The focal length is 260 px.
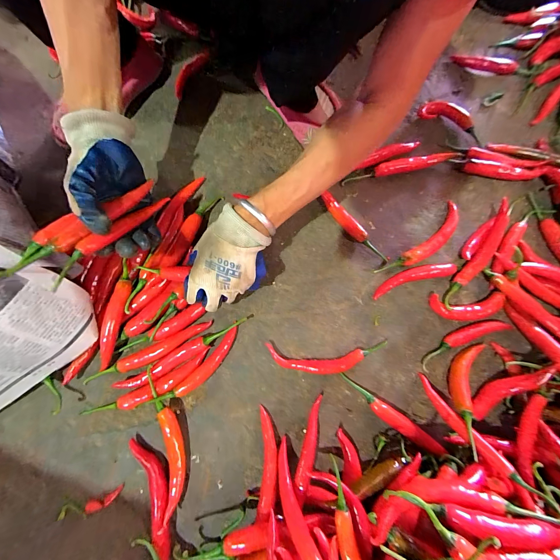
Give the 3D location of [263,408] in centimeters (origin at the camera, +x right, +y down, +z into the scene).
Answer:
(-2.2, 17.1, 34.9)

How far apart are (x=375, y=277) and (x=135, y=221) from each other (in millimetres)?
334

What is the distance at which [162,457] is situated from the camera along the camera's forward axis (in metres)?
0.338

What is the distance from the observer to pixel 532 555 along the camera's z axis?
0.722ft

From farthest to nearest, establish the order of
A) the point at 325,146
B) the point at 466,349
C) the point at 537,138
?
the point at 537,138 > the point at 466,349 > the point at 325,146

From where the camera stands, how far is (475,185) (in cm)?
42.4

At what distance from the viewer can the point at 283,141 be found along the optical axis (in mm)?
447

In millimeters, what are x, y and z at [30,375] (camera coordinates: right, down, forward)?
(-312, 120, 327)

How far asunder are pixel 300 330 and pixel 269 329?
0.146 feet

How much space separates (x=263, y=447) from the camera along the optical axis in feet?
1.112

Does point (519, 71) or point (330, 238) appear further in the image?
point (519, 71)

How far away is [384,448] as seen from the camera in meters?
0.338

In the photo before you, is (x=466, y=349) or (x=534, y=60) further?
(x=534, y=60)

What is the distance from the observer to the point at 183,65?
46.9 cm

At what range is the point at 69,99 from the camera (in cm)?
28.0

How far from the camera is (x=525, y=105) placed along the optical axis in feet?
1.502

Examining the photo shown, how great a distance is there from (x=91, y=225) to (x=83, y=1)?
0.217m

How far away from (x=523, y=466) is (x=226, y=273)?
0.401 m

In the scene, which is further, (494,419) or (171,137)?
(171,137)

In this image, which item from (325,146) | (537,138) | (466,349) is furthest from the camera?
(537,138)

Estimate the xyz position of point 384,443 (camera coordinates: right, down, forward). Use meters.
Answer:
(0.136, 0.212, 0.338)

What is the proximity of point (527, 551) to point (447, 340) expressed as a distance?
0.665 ft

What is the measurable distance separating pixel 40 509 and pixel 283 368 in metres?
0.348
